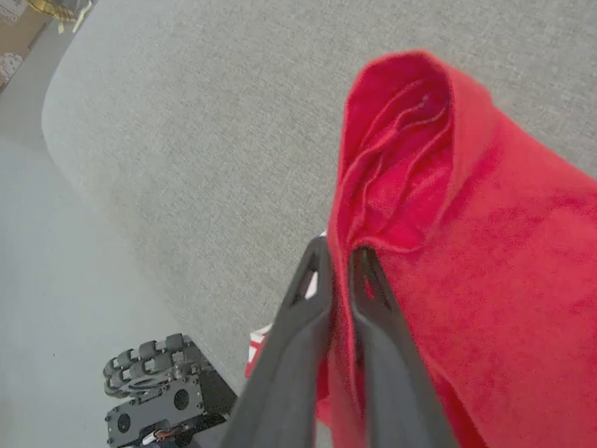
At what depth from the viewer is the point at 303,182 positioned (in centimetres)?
23.8

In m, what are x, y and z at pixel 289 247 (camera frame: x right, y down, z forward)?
(-0.005, 0.015, 0.237)

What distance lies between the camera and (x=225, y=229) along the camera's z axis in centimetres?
26.7

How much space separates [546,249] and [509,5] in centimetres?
13.6

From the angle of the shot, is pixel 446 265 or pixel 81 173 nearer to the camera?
pixel 446 265

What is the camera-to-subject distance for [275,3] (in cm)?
28.4

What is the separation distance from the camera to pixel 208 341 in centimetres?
26.2

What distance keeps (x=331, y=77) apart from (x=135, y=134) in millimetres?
189

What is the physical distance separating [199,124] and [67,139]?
0.178 meters

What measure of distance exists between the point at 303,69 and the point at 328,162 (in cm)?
7.2

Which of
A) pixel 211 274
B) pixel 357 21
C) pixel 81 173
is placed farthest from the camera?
pixel 81 173

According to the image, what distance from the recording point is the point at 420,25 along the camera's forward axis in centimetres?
21.9

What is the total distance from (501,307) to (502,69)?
0.121 meters

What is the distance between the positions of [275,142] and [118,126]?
0.595 ft

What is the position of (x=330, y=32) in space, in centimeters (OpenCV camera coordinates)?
(2.1, -12.5, 25.0)

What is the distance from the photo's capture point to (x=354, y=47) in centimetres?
23.8

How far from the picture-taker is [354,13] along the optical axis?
244 mm

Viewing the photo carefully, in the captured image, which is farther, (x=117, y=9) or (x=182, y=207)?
(x=117, y=9)

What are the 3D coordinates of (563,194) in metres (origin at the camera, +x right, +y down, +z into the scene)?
(0.108, -0.012, 0.151)

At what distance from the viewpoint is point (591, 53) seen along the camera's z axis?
0.561 feet

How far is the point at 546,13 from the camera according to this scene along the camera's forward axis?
18.5 centimetres

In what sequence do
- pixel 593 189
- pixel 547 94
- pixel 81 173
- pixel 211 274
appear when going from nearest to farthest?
pixel 593 189, pixel 547 94, pixel 211 274, pixel 81 173

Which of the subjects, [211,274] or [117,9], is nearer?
[211,274]
